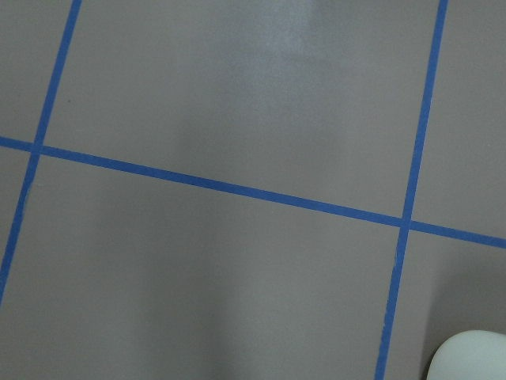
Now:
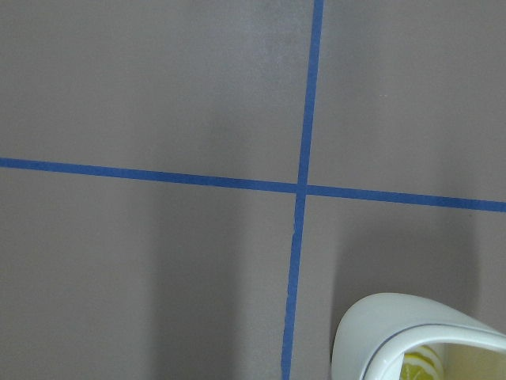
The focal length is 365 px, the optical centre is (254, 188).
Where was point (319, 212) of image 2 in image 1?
[419, 247]
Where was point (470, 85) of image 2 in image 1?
out of view
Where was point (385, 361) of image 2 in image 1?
out of view
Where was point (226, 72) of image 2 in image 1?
[343, 104]
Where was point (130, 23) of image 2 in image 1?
[255, 45]
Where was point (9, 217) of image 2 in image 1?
[113, 220]
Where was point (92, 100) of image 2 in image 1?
[211, 115]
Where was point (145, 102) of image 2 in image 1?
[263, 123]
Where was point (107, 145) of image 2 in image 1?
[222, 160]
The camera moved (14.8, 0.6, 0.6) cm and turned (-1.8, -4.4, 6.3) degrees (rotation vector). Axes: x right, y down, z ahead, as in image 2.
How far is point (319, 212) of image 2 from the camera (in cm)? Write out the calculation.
Match in image 1: (419, 247)
Lens distortion: small
With the camera's turn undone = (419, 247) rotated by (1.8, 4.4, -6.3) degrees = (458, 217)
Shift in x = 458 - 319 = 139 px
Pixels from centre = 458 - 254 = 204 px
Depth = (focal length * move right - pixels from centre * move ahead) / shift = (365 * 14.8 - 204 * 0.6) / 139 = (5402 - 122.4) / 139 = 5279.6 / 139 = 38.0 cm
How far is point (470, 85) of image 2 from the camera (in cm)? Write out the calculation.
Match in image 1: out of view, so can't triangulate
Depth: about 37.5 cm
